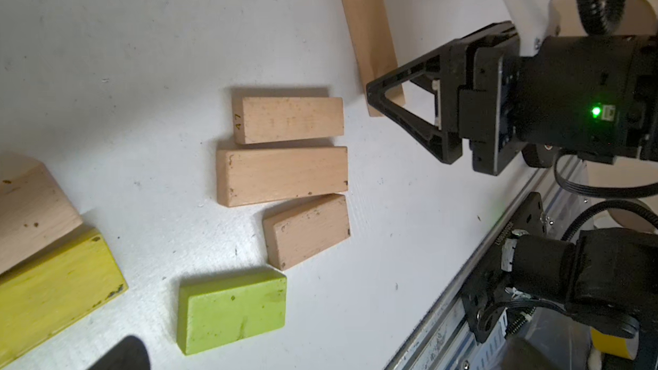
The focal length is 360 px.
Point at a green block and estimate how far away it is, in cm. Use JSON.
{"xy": [229, 309], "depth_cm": 19.2}
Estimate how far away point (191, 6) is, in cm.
18.9
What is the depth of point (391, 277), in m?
0.298
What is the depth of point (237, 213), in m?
0.210
